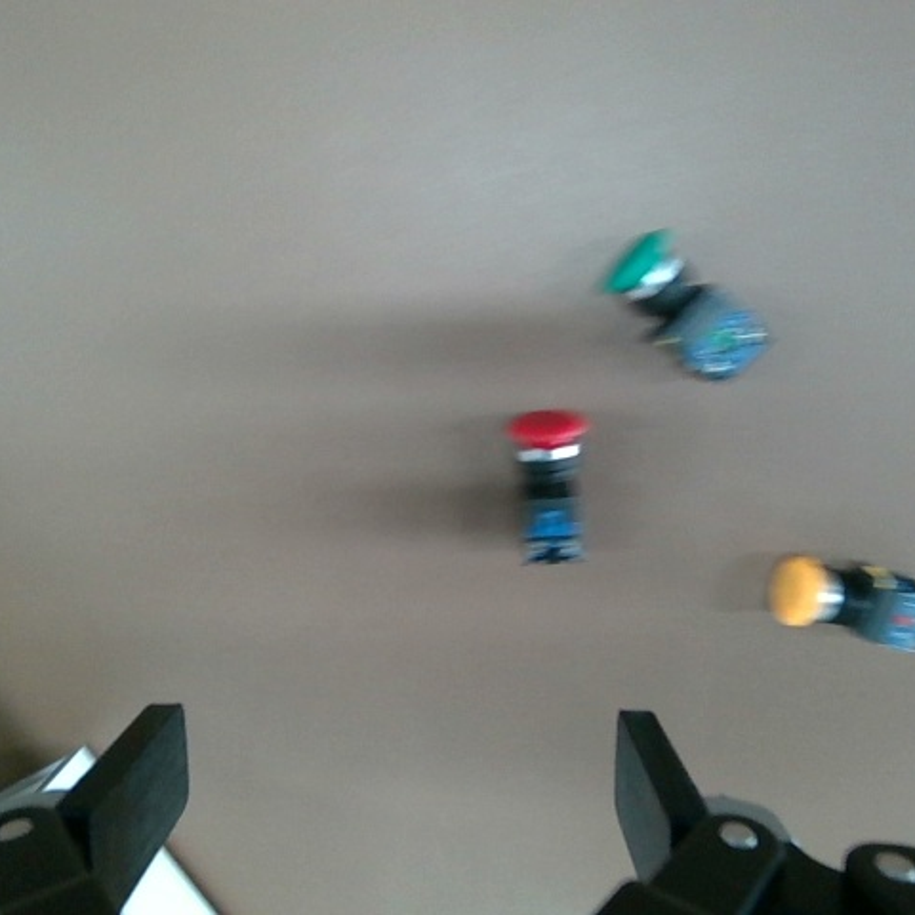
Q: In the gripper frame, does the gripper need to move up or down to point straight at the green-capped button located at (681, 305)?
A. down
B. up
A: B
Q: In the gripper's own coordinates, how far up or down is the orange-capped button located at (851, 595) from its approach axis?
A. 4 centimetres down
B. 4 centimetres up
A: A
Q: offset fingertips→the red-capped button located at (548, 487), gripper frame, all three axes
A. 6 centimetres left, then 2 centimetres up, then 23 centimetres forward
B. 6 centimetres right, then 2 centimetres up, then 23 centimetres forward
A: B
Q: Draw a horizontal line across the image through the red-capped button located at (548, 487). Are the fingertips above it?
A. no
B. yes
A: A
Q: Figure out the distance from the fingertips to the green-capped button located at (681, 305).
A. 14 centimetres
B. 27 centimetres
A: B
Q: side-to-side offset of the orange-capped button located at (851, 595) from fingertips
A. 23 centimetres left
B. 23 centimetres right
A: B
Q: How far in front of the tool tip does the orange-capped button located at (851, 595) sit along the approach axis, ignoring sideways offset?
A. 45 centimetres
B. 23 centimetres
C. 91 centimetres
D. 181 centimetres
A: B
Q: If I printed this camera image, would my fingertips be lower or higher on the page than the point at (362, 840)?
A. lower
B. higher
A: B
